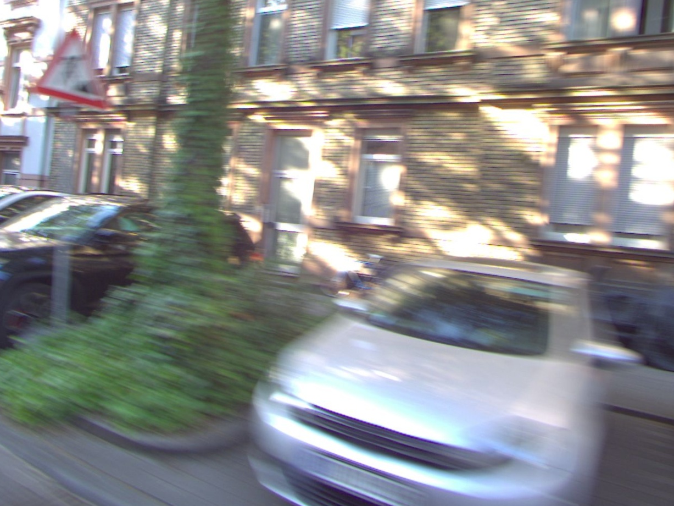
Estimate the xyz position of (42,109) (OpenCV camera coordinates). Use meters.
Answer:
(-9.45, -4.41, 17.40)

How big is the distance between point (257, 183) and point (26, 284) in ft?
27.3

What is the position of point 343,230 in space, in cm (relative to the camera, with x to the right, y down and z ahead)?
(13, -49, 1188)

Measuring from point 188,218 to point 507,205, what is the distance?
23.2ft

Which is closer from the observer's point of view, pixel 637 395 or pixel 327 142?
pixel 637 395

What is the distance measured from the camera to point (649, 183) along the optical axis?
918 centimetres

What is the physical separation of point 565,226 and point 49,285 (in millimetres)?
8413

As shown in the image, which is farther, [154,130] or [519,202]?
[154,130]

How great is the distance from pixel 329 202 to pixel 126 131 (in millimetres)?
6986

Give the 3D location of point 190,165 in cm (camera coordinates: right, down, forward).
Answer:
(-127, -73, 472)

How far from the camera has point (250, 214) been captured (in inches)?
521

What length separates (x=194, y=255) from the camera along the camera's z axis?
15.4 feet

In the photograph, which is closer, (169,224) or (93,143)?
(169,224)

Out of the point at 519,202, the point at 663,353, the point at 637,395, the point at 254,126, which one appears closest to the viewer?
the point at 637,395

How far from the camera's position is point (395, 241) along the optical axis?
11331mm

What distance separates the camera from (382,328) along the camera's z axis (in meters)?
3.61

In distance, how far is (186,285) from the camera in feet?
15.2

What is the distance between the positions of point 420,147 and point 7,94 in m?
15.2

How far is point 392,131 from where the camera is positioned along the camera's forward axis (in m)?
11.7

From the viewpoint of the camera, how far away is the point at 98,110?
16.7 feet

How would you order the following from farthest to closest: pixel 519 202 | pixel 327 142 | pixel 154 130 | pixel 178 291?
1. pixel 154 130
2. pixel 327 142
3. pixel 519 202
4. pixel 178 291

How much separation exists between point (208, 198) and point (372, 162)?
7.72 meters

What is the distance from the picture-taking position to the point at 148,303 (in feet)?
15.8
